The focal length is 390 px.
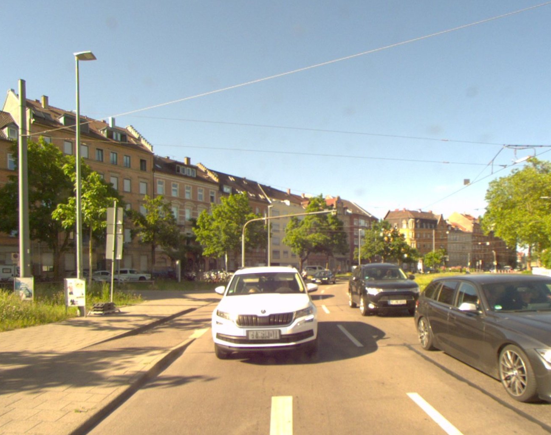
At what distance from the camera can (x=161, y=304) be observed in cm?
1820

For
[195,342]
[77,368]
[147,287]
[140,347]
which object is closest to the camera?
[77,368]

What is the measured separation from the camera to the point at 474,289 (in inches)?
226

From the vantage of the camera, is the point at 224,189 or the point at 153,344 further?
the point at 224,189

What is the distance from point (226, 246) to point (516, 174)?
150 ft

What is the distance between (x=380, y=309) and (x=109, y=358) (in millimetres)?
7446

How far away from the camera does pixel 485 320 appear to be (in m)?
4.97

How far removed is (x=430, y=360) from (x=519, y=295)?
2.07m

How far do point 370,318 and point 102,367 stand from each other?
28.0 feet

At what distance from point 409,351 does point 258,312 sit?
3.32 metres

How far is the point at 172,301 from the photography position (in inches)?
773

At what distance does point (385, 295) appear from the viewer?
11.2 meters

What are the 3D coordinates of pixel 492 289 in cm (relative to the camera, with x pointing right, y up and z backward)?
(320, -107, -557)

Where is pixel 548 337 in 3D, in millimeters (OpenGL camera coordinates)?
(3019, -1329, -4095)

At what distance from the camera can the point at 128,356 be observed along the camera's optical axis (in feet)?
24.0

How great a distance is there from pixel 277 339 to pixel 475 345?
2.90 metres

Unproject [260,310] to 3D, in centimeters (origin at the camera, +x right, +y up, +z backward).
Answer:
(-24, -158, -638)

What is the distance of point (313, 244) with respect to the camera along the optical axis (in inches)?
2264

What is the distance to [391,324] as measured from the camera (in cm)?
1082

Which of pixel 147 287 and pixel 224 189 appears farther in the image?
pixel 224 189

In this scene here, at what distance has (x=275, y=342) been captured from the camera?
6104 millimetres

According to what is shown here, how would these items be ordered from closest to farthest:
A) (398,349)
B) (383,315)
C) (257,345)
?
(257,345), (398,349), (383,315)

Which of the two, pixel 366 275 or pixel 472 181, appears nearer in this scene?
pixel 366 275
